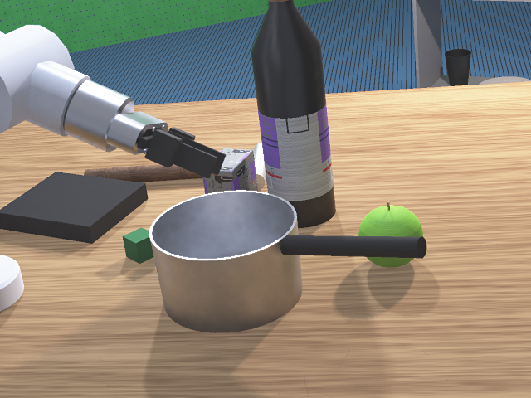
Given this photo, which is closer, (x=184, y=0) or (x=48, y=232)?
(x=48, y=232)

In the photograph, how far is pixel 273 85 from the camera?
1.282m

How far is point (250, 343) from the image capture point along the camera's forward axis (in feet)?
3.722

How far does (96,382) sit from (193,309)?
134mm

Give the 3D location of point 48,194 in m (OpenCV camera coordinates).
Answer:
(-0.309, -0.007, 1.484)

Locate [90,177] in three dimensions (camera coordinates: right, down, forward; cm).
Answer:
(-25.5, -3.1, 152.1)

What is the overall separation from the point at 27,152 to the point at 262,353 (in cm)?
74.7

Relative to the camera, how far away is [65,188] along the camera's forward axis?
1.496m

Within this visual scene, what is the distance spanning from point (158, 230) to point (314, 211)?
232mm

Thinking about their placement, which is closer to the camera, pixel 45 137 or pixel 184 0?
pixel 45 137

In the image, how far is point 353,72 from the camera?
4121mm

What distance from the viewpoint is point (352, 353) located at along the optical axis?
3.597ft

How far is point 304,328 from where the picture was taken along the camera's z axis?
1.149 meters

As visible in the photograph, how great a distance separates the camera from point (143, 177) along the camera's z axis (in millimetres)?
1535

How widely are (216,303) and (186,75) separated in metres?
3.252

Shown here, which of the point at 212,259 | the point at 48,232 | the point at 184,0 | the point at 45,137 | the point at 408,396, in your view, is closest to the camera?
the point at 408,396

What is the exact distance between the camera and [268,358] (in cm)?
110.5
